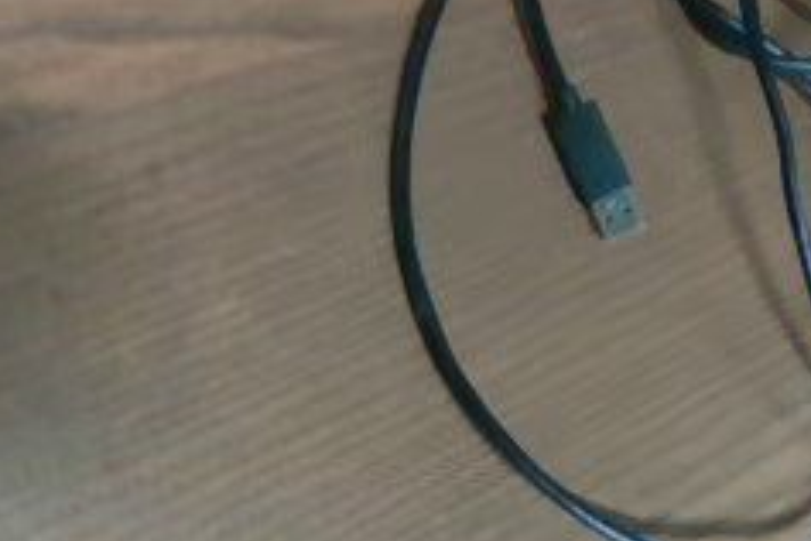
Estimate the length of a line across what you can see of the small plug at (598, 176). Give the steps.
Physical size ≈ 4.4 cm
Edges: (561, 100), (628, 235)
Size in pixels = √((628 − 561)² + (235 − 100)²) = 151 px
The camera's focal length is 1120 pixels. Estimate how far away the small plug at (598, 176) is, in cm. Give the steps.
Depth = focal length × physical size / size in pixels = 1120 × 4.4 / 151 = 32.6 cm
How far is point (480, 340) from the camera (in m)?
0.304
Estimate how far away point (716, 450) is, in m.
0.342
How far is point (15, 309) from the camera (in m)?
0.243
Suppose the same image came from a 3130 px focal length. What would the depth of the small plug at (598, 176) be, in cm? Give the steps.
Depth = focal length × physical size / size in pixels = 3130 × 4.4 / 151 = 91.2 cm
